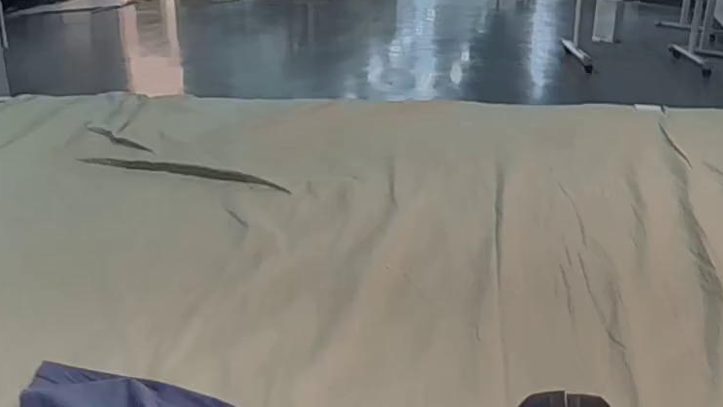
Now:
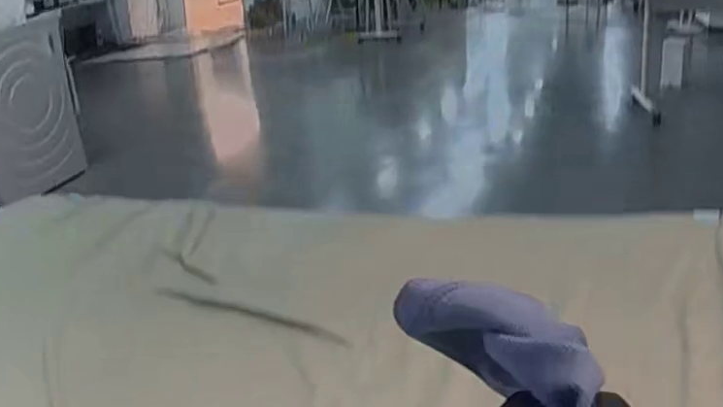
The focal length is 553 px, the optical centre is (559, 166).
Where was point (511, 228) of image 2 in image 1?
[453, 109]
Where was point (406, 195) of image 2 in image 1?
hidden
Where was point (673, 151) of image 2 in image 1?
[605, 99]
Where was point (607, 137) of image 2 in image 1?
[538, 86]
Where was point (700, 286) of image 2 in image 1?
[647, 155]
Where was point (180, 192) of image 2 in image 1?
hidden
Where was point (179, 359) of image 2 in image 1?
[101, 212]
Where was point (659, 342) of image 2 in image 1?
[610, 194]
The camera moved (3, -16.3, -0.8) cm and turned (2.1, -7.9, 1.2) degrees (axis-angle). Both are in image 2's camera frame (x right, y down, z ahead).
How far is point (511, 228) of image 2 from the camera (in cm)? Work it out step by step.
Match in image 1: (453, 109)
Lens distortion: small
With the camera's turn undone = (453, 109) rotated by (-2.1, 7.9, -1.2) degrees = (530, 132)
Disparity in y = 132 - 228 = -96 px
Pixels from centre = 132 - 166 = -34 px
Depth = (focal length * move down - pixels from centre * move ahead) / disparity = (553 * (-16.3) - (-34) * (-0.8)) / (-96) = (-9013.9 - 27.2) / (-96) = -9041.1 / (-96) = 94.2 cm
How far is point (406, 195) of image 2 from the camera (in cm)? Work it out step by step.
Match in image 1: hidden, so can't triangulate
Depth: about 214.6 cm
